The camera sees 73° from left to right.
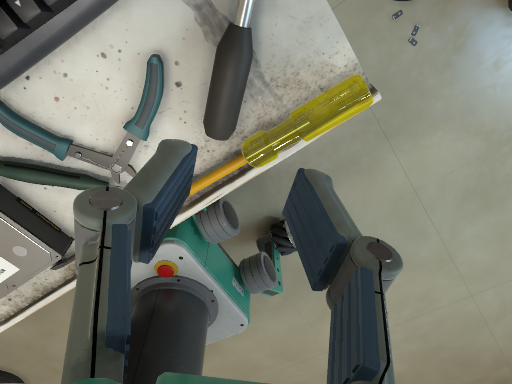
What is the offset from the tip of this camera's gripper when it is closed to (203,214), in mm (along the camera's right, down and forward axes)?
(-106, 46, 599)

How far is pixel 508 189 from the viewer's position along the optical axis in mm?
1081

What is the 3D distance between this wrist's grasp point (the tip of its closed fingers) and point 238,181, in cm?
15.3

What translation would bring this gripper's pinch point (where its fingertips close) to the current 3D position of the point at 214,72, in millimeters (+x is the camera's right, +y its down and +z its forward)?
(-22, -78, 95)

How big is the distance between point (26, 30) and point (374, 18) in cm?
80.0

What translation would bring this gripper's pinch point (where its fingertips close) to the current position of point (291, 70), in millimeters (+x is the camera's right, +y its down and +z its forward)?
(30, -85, 112)

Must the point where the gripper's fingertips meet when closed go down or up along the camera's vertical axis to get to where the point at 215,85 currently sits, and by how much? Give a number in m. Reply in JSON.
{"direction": "up", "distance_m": 0.070}

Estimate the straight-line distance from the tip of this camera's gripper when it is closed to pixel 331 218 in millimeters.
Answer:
35

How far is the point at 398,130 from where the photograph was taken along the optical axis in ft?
3.175

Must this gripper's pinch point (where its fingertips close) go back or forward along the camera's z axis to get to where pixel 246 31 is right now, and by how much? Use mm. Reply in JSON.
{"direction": "forward", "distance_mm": 82}

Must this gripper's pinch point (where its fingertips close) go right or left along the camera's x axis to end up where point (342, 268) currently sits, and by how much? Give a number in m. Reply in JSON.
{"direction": "right", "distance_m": 0.031}

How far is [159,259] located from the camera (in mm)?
684

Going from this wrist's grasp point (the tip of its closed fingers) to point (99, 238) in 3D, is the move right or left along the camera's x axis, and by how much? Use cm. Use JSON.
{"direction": "left", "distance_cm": 3.1}

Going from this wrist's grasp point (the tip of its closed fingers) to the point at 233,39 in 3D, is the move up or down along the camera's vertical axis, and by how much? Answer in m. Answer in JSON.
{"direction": "up", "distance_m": 0.094}

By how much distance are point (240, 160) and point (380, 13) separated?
2.425 feet

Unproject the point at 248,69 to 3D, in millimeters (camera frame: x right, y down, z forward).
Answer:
(-5, -79, 222)

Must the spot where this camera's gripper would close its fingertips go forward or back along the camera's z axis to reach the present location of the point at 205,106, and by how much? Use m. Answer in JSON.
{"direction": "forward", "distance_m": 0.125}

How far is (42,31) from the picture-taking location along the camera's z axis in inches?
8.24

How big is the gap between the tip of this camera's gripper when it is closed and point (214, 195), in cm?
16.2

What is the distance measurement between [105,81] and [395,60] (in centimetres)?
81.3
